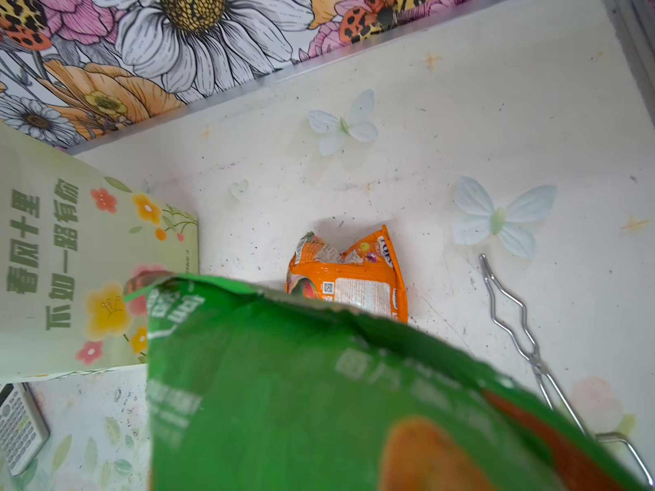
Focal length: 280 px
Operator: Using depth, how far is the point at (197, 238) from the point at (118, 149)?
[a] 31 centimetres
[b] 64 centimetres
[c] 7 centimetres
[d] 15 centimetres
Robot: a
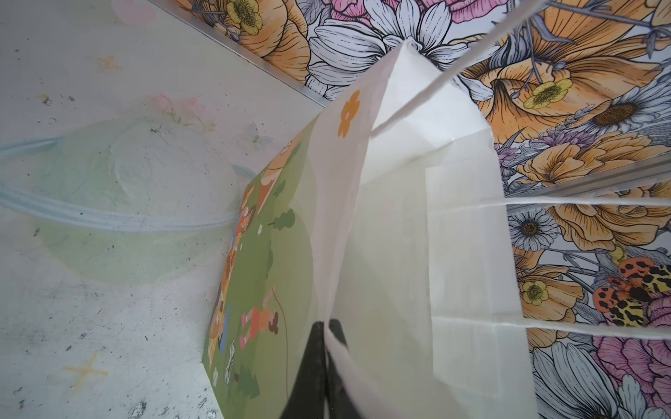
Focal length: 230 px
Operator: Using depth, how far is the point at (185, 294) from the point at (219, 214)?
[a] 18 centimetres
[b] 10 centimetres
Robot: b
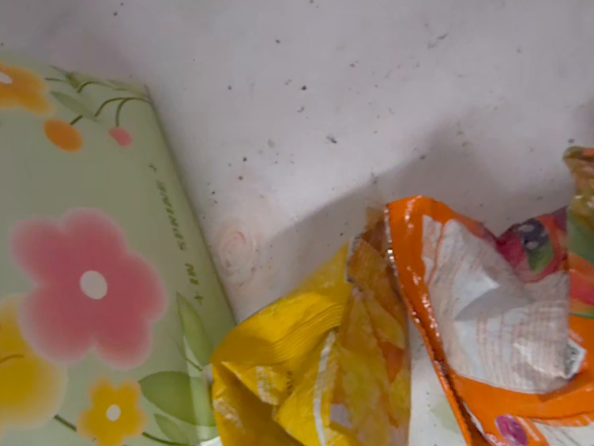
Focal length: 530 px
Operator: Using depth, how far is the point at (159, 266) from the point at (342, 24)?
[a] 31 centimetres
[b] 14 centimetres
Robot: b
